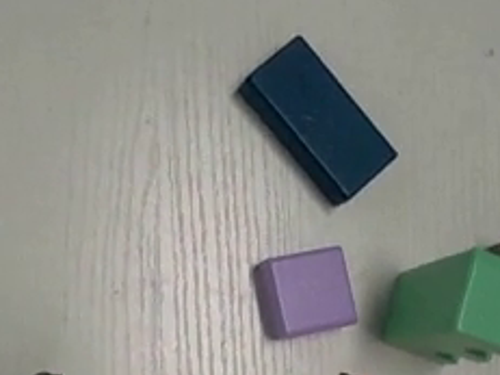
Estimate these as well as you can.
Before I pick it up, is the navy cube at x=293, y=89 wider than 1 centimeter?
yes
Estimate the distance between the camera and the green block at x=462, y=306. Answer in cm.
27.7
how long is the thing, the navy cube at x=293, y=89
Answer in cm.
5.9
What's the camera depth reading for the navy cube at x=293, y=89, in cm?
31.9
